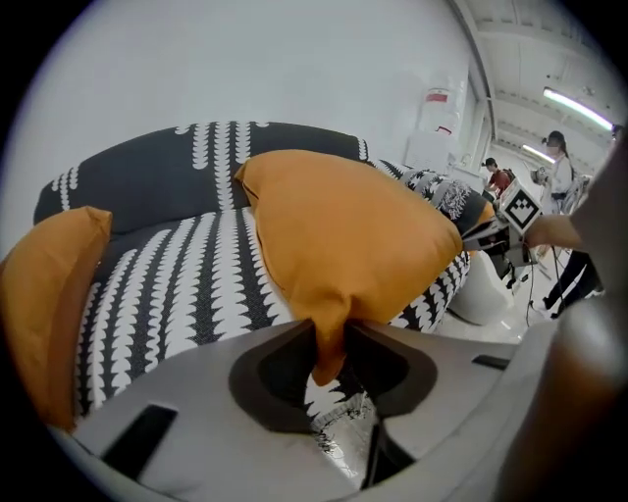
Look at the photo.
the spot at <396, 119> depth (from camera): 64.8 cm
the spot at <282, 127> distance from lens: 42.3 cm
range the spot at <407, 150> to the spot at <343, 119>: 55.6 cm
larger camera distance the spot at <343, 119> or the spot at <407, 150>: The spot at <407, 150>
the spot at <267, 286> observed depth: 17.3 cm
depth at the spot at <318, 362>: 10.3 cm
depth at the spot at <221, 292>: 15.8 cm
